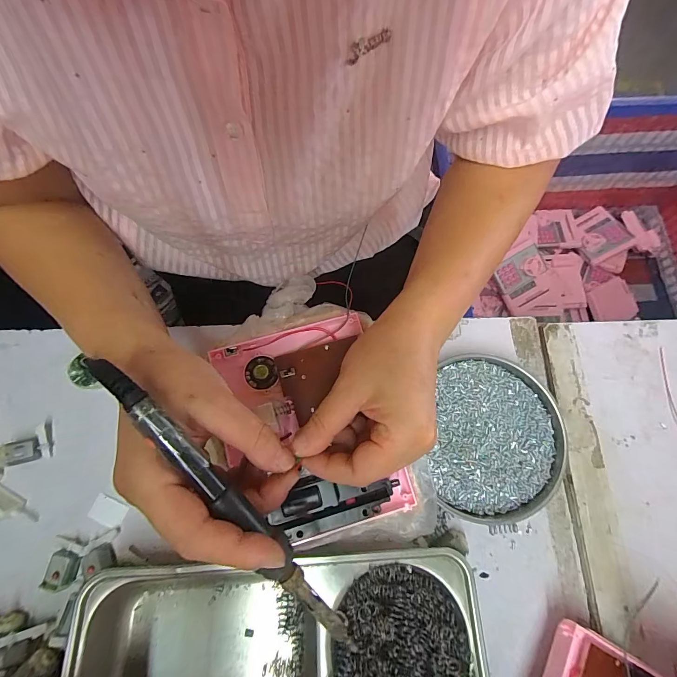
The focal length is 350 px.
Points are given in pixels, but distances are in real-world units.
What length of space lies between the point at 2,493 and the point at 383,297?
411mm

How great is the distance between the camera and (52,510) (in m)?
0.304

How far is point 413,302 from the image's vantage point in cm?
23.5

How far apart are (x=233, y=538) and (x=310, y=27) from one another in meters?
0.251

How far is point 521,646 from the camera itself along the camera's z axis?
0.279 metres

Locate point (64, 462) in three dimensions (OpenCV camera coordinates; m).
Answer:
(-0.244, 0.111, 0.316)

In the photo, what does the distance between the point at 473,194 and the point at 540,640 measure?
1.170 ft

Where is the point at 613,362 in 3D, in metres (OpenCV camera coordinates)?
(0.263, 0.023, 0.338)

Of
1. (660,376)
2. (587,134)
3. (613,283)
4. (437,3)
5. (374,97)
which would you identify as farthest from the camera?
(613,283)

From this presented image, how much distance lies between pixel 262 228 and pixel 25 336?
0.263m

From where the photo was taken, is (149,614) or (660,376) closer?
(149,614)

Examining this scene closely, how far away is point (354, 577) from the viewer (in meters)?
0.263

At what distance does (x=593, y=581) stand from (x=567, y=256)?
100.5 cm

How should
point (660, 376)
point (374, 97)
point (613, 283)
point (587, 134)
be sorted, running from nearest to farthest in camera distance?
1. point (374, 97)
2. point (587, 134)
3. point (660, 376)
4. point (613, 283)

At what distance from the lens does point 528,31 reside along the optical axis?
0.644ft

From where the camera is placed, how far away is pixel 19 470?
30.5cm

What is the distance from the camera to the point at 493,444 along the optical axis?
0.315 meters

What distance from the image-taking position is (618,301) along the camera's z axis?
1002 millimetres

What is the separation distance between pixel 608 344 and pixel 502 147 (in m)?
0.215

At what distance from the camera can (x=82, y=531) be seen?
0.980 feet

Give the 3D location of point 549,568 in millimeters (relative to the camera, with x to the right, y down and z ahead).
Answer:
(176, 192, 296)

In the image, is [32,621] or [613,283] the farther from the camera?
[613,283]

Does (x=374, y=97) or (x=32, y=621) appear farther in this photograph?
(x=32, y=621)
